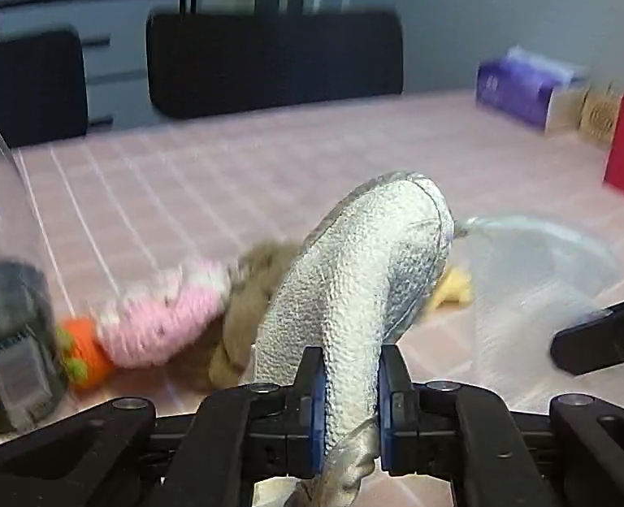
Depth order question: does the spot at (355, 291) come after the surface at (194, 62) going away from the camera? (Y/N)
N
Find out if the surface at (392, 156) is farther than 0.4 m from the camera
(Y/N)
Y
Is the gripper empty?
No, it's holding something.
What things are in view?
In view are a silvery fabric item in a black gripper, fuzzy pink and brown items, an orange item, a translucent white item, a purple box, a table, dark chairs and grey drawers.
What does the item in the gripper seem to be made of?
It seems to be made of textured, silvery-white fabric.
